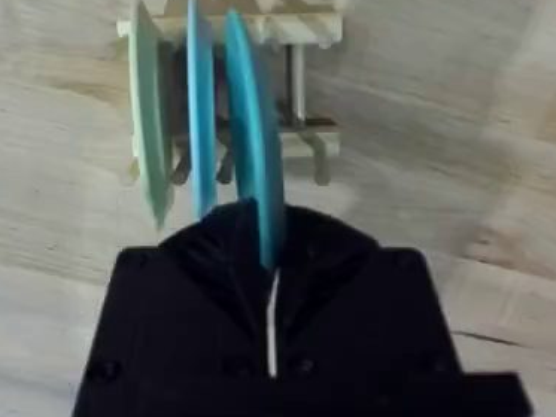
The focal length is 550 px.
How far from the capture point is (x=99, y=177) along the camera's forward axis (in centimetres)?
35.5

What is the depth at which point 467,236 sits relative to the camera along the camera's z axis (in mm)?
368

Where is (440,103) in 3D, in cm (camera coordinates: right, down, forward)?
(9.8, -6.4, 33.0)

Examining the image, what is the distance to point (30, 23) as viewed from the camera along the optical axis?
12.35 inches

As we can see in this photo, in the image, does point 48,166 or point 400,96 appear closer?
point 400,96

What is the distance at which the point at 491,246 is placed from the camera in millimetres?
371

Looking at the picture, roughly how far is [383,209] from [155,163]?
0.178 meters

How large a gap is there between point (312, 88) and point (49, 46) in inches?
6.29

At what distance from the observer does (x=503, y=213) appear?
0.360 meters

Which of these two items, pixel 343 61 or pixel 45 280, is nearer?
pixel 343 61

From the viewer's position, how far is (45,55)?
322 mm

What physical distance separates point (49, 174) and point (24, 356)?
0.156 m

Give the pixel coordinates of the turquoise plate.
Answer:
(248,127)

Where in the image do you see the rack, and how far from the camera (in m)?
[295,29], 0.298 m

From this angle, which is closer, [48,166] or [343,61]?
[343,61]

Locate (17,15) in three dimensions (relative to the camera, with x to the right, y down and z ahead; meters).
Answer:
(-0.154, -0.114, 0.312)

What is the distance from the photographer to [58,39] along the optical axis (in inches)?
12.51

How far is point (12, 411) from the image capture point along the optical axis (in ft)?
1.452

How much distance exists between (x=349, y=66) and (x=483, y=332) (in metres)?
0.218

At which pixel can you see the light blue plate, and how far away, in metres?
(197, 96), 0.217 metres
